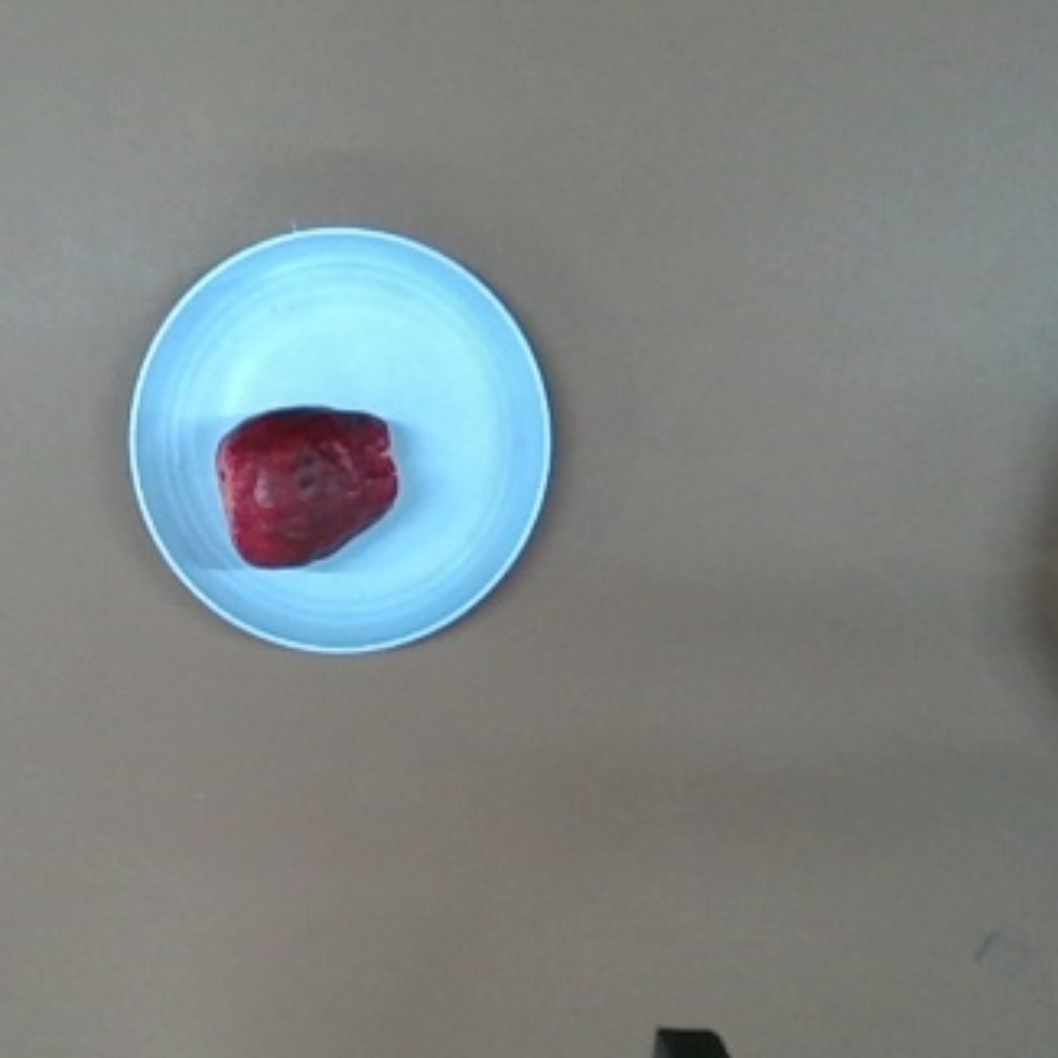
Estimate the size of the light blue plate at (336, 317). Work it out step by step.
Physical size ≈ 19.8 cm
Edges: (340, 229), (340, 652)
Apparent size = 652 - 229 = 423 px
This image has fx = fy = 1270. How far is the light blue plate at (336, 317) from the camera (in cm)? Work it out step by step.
Distance from the camera = focal length * physical size / apparent size = 1270 * 19.8 / 423 = 59.4 cm
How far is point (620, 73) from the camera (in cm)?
57.9
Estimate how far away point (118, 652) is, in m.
0.64
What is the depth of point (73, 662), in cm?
63.9
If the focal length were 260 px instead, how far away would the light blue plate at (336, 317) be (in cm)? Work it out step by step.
Distance from the camera = focal length * physical size / apparent size = 260 * 19.8 / 423 = 12.2 cm
